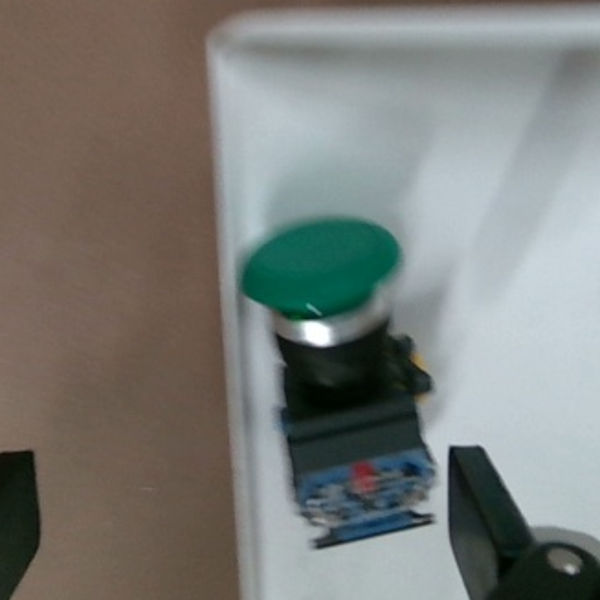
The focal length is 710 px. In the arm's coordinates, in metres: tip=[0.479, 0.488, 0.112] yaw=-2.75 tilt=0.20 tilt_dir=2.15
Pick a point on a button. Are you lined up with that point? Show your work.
Button: pixel (333, 367)
Going straight down, the gripper lands at: (247, 293)
Gap right in the image ≈ 0.024 m
Gap up in the image ≈ 0.005 m, ignoring height (the point only appears below the landing spot because of the viewpoint)
Image right, in the arm's axes = (cos(yaw), sin(yaw)) = (cos(-2.75), sin(-2.75)) = (-0.924, -0.382)
Image up, in the arm's axes = (-sin(yaw), cos(yaw)) = (0.382, -0.924)
Move = gap right * image right + gap up * image up = 0.024 * (-0.924, -0.382) + 0.005 * (0.382, -0.924) = (-0.020, -0.014) m
Goal = tip + move = (0.479, 0.488) + (-0.020, -0.014) = (0.459, 0.474) m
Length of the move = sqrt((-0.020)^2 + (-0.014)^2) = 0.024 m
Lined up (within 0.02 m)? 0.024 >= 0.02, so no
